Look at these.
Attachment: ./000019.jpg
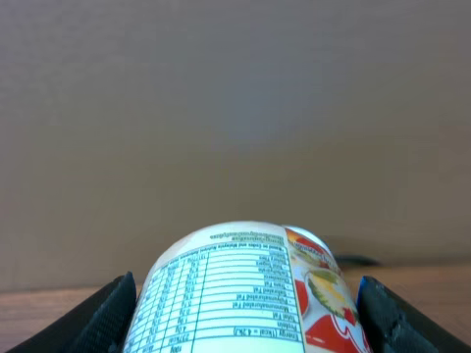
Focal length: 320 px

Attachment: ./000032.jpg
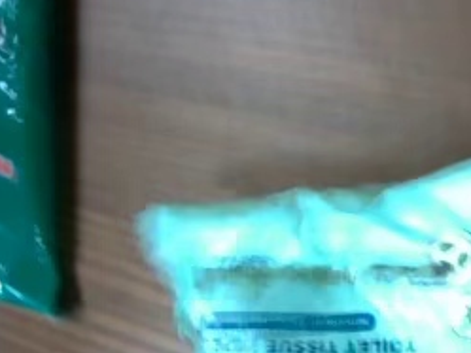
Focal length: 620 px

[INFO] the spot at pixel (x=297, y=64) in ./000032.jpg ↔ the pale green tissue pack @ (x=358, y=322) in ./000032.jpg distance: 8.0 centimetres.
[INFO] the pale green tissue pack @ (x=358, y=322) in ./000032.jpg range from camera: 13.4 centimetres.
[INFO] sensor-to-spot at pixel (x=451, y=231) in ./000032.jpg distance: 12.3 centimetres.
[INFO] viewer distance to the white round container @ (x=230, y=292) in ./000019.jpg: 6.8 centimetres.
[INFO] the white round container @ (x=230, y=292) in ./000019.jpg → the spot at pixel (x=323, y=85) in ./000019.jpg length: 14.8 centimetres.
